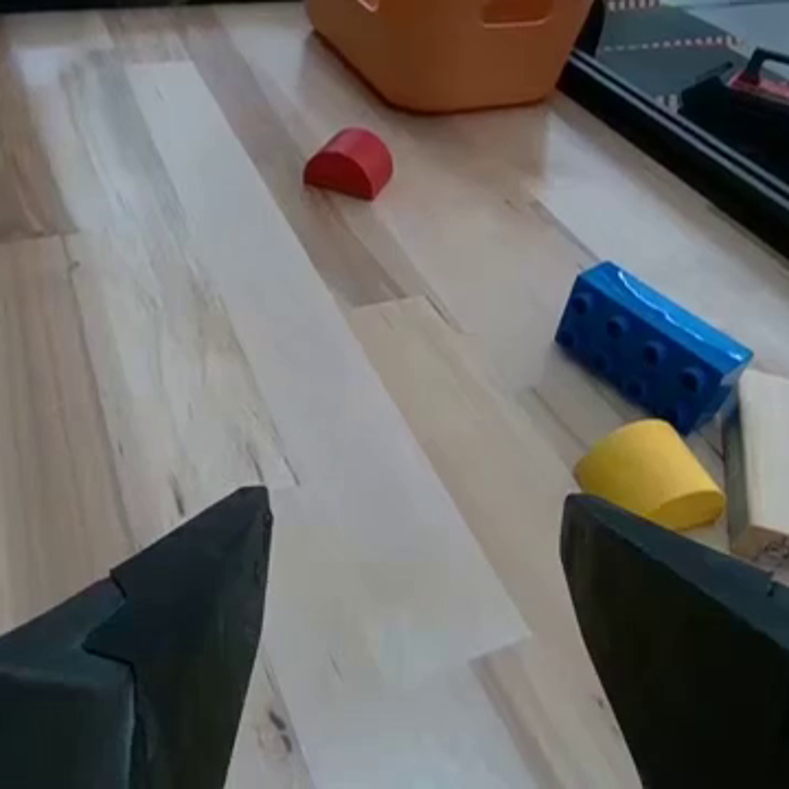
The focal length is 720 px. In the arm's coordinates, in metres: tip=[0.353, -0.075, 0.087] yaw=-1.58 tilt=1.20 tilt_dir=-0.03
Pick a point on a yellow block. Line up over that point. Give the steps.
Yellow block: at (643, 472)
Where the gripper would land: (373, 759)
Error right in the image ≈ 0.083 m
Error up in the image ≈ 0.080 m
Image right, in the arm's axes = (cos(yaw), sin(yaw)) = (cos(-1.58), sin(-1.58)) = (-0.009, -1.000)
Image up, in the arm's axes = (-sin(yaw), cos(yaw)) = (1.000, -0.009)
Move = error right × image right + error up × image up = 0.083 × (-0.009, -1.000) + 0.080 × (1.000, -0.009) = (0.079, -0.084) m
New position = tip + move = (0.353, -0.075) + (0.079, -0.084) = (0.432, -0.159) m
Length of the move = √(0.079² + (-0.084)²) = 0.115 m
Lined up before the move (within 0.02 m)? 0.115 ≥ 0.02, so no
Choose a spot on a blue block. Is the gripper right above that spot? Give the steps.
Blue block: at (673, 362)
Where the gripper would land: (373, 759)
Error right in the image ≈ 0.104 m
Error up in the image ≈ 0.123 m
Image right, in the arm's axes = (cos(yaw), sin(yaw)) = (cos(-1.58), sin(-1.58)) = (-0.009, -1.000)
Image up, in the arm's axes = (-sin(yaw), cos(yaw)) = (1.000, -0.009)
Move = error right × image right + error up × image up = 0.104 × (-0.009, -1.000) + 0.123 × (1.000, -0.009) = (0.122, -0.105) m
New position = tip + move = (0.353, -0.075) + (0.122, -0.105) = (0.475, -0.180) m
Length of the move = √(0.122² + (-0.105)²) = 0.161 m
Lined up (within 0.02 m)? 0.161 ≥ 0.02, so no
